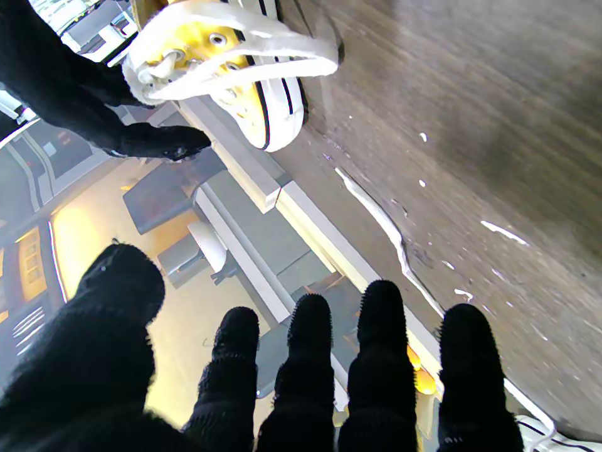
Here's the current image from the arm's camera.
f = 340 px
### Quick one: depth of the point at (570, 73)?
0.084 metres

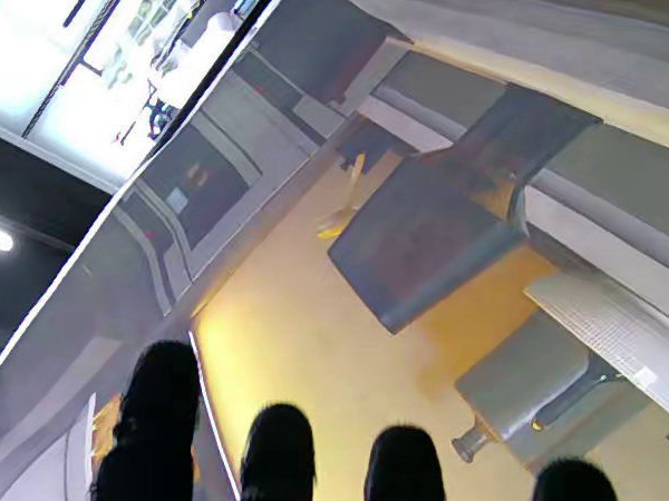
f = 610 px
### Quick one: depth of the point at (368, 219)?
0.618 metres

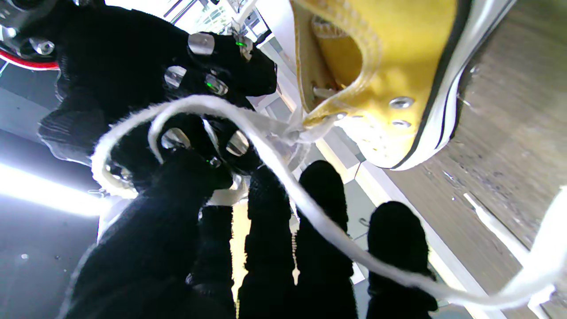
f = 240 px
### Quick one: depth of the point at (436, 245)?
0.408 metres

